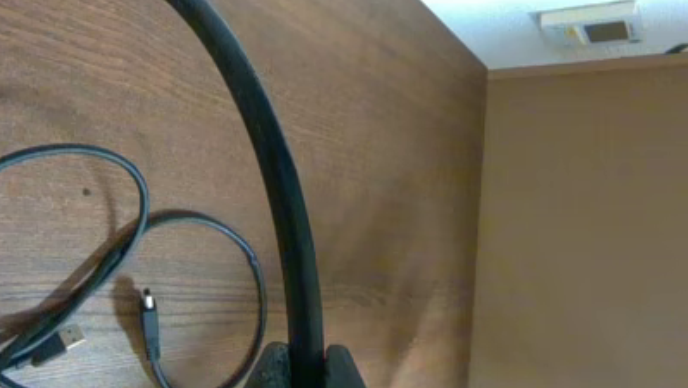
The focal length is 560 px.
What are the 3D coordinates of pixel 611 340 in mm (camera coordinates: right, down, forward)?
(431, 236, 930)

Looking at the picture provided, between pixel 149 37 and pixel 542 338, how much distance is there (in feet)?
2.759

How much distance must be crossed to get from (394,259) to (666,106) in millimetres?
556

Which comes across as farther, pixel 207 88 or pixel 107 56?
pixel 207 88

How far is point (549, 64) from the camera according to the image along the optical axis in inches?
40.26

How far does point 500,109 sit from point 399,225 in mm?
435

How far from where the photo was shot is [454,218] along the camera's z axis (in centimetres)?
93.1

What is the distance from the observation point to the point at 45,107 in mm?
324

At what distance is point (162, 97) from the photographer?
402mm

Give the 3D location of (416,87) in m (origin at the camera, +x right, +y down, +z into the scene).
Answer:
(0.100, -0.150, 0.783)

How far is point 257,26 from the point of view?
19.24 inches

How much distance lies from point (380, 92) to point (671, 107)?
55.0 centimetres

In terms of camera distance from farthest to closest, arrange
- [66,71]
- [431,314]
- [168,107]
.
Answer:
1. [431,314]
2. [168,107]
3. [66,71]

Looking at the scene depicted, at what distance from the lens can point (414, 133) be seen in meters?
0.783

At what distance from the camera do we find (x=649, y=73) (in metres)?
0.959

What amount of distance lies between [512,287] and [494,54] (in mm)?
412

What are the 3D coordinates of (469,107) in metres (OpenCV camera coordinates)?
(0.218, -0.151, 0.981)

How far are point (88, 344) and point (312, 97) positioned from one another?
317mm

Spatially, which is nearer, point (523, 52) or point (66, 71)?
point (66, 71)

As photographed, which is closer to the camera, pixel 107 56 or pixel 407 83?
pixel 107 56

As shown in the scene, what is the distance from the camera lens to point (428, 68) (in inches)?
32.17

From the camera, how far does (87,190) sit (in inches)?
13.80

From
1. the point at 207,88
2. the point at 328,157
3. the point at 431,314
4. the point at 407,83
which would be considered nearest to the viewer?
the point at 207,88
